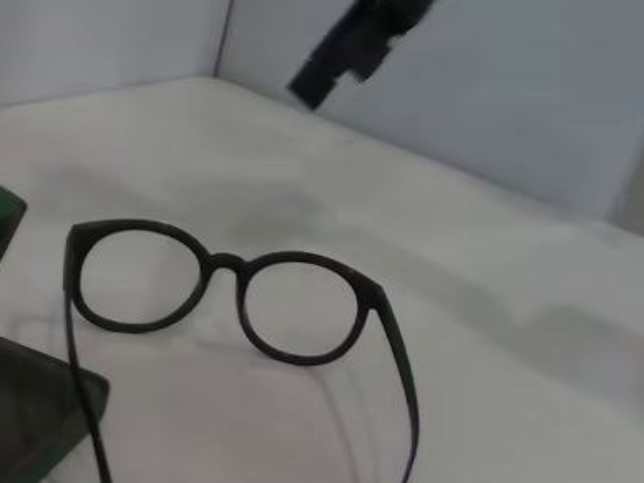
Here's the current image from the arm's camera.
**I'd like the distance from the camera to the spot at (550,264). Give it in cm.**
About 74.2 cm.

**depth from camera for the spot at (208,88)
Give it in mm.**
About 915 mm.

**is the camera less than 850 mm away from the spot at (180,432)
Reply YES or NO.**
YES.

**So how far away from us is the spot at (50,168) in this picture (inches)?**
About 24.2 in.

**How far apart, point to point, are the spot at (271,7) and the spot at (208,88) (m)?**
About 0.099 m.

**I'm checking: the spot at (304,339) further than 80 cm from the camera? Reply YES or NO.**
NO.

